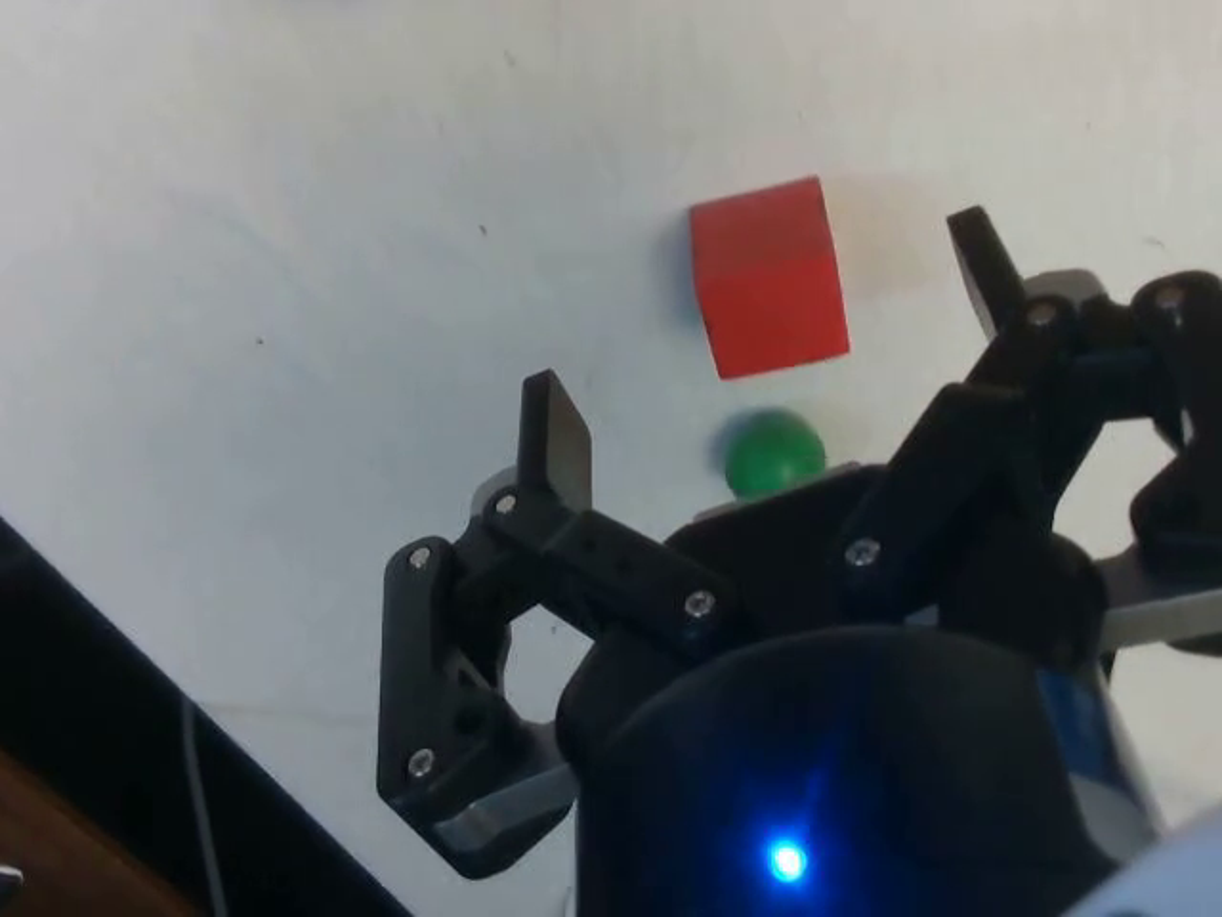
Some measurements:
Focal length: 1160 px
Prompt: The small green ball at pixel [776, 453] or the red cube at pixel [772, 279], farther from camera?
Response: The small green ball

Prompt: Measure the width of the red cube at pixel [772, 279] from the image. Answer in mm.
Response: 49 millimeters

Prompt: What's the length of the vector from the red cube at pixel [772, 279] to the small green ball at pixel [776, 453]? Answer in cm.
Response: 10.3 centimeters

